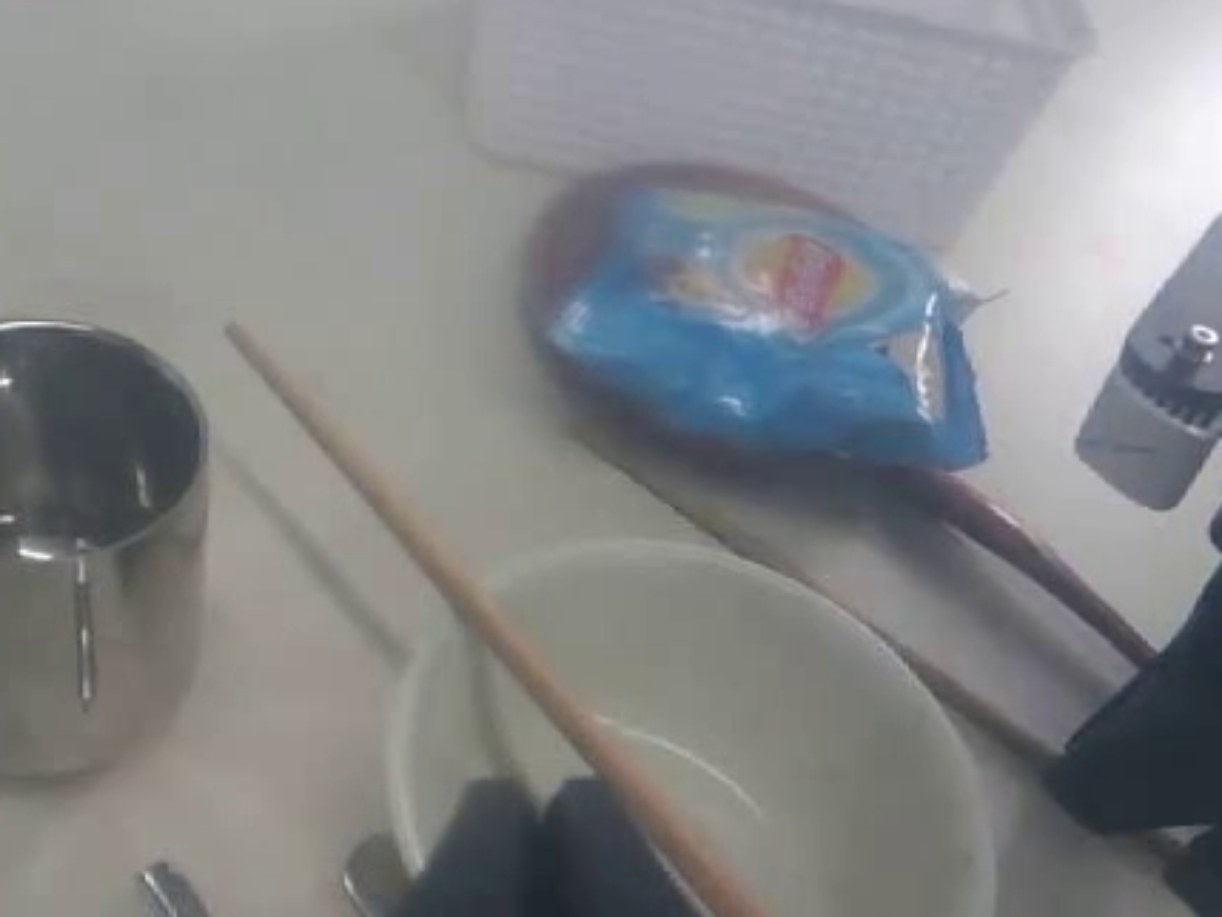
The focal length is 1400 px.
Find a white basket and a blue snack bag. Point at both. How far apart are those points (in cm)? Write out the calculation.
White basket: pixel (870, 58), depth ≈ 50.3 cm
Blue snack bag: pixel (761, 326), depth ≈ 42.6 cm
Offset in the image plane ≈ 11.8 cm
Depth offset = 50.3 − 42.6 = 7.7 cm
Distance = √(offset in the image plane² + depth offset²) = √(11.8² + 7.7²) = 14.1 cm
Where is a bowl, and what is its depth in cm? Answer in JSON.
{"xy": [804, 753], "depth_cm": 36.6}
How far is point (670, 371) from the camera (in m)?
0.421
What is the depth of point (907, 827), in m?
0.346
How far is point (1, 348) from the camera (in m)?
0.328
